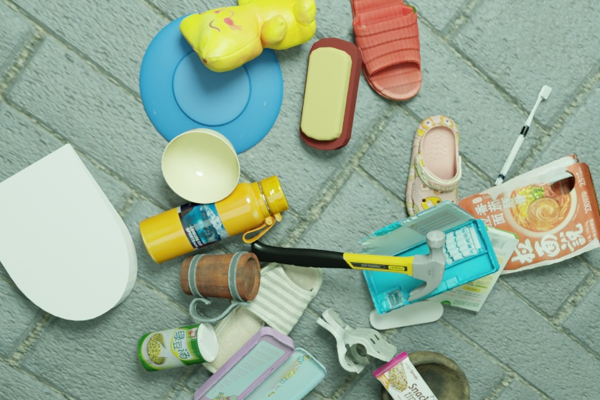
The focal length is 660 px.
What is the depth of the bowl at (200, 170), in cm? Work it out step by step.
Edges: (161, 166), (240, 166)
Actual size parallel to the image plane ≈ 12.4 cm
Size in the image = 240 − 161 = 79 px
Distance = focal length × actual size / size in the image = 660 × 12.4 / 79 = 103.6 cm
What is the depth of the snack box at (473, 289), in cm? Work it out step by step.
Edges: (511, 233), (452, 306)
Actual size parallel to the image plane ≈ 16.4 cm
Size in the image = √((511 − 452)² + (306 − 233)²) = 94 px
Distance = focal length × actual size / size in the image = 660 × 16.4 / 94 = 115.1 cm
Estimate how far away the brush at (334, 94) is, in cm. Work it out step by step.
Edges: (338, 38), (322, 149)
Actual size parallel to the image plane ≈ 17.8 cm
Size in the image = √((338 − 322)² + (149 − 38)²) = 112 px
Distance = focal length × actual size / size in the image = 660 × 17.8 / 112 = 104.9 cm
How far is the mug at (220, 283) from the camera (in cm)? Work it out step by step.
Edges: (180, 283), (259, 283)
Actual size parallel to the image plane ≈ 13.0 cm
Size in the image = 259 − 180 = 79 px
Distance = focal length × actual size / size in the image = 660 × 13.0 / 79 = 108.6 cm
